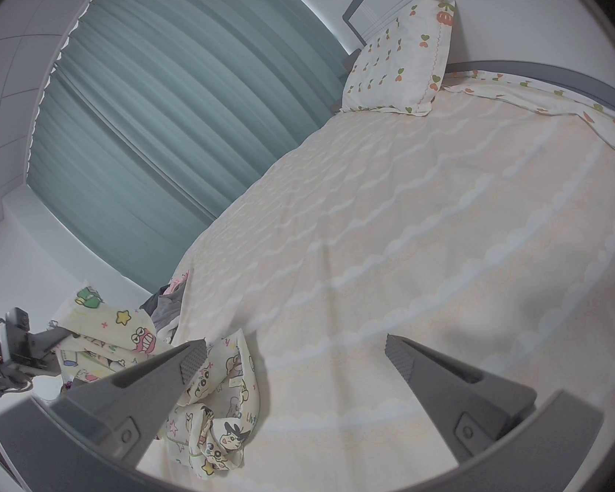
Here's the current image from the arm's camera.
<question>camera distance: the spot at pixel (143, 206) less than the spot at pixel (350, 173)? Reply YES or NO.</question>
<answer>NO</answer>
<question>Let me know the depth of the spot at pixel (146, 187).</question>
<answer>Around 131.1 cm</answer>
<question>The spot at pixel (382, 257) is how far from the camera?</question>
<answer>Around 22.0 cm</answer>
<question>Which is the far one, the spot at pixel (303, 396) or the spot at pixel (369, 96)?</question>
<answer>The spot at pixel (369, 96)</answer>
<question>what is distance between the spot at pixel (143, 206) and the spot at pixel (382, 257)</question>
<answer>Around 205.4 cm</answer>
